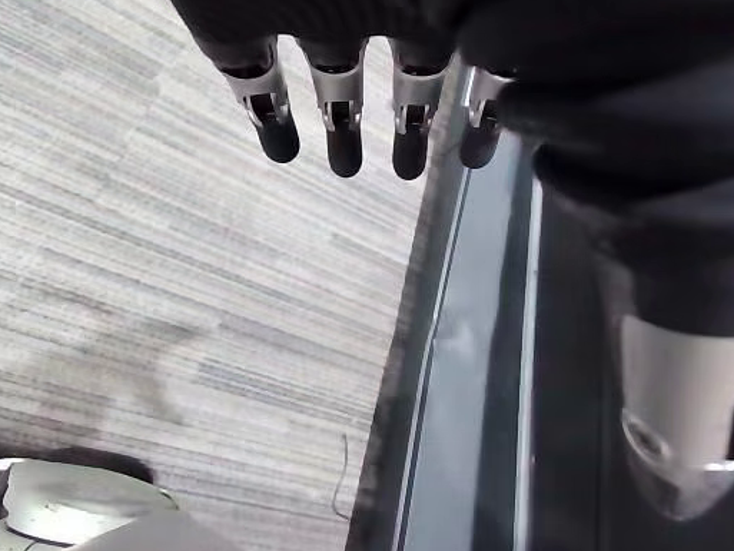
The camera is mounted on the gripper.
### What depth would a depth sensor at the camera report for the spot at (218, 126)? Tell me briefly.
0.660m from the camera.

### Depth difference? the spot at (481, 259) vs. the spot at (85, 306). Tell me briefly.
The spot at (481, 259) sits 0.108m further back.

### Please verify whether the lens is less than 0.3m from the spot at (195, 302). Return a boolean.
false

### Say the depth of the spot at (480, 86). Tell me briefly.
Looks like 0.116m.

### What's the depth to the spot at (100, 359)? Tell me briefly.
That's 0.527m.

### Where along the depth axis is the spot at (678, 457), counting from the camera? Tell me briefly.
Estimated at 0.083m.

